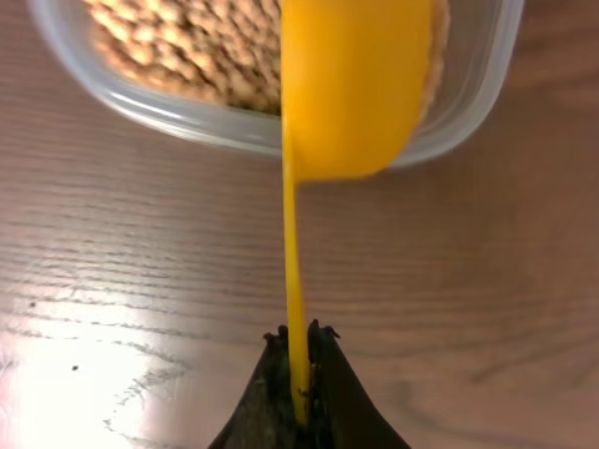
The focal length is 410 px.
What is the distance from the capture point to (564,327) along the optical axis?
0.267m

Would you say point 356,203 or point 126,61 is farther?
point 356,203

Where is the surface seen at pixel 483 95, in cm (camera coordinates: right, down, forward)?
(6.7, -4.7, 14.7)

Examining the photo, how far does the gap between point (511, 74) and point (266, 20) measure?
153mm

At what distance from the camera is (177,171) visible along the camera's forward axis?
201mm

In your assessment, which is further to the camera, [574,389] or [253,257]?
[574,389]

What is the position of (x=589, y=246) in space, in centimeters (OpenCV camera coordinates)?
(18.4, 1.4, 26.0)

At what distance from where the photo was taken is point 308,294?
0.226m

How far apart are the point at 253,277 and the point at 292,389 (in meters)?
0.152

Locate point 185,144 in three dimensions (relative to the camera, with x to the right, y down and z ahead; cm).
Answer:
(-5.7, -4.0, 19.9)

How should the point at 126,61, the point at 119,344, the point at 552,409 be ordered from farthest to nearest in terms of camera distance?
the point at 552,409, the point at 119,344, the point at 126,61

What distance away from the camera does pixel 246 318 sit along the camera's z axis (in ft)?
0.726

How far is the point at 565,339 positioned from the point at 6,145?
34.2 centimetres

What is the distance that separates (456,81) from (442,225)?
9.9 centimetres

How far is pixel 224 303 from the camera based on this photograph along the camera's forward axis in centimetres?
21.7

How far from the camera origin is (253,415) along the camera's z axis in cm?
6.2

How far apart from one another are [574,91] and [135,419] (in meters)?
0.312

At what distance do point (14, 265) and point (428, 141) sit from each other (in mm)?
197

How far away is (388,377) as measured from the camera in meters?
0.246

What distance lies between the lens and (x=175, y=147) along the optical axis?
0.199 metres

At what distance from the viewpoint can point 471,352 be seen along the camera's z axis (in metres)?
0.255

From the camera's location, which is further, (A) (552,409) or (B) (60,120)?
(A) (552,409)

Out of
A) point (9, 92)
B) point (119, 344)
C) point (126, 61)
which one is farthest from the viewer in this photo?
point (119, 344)
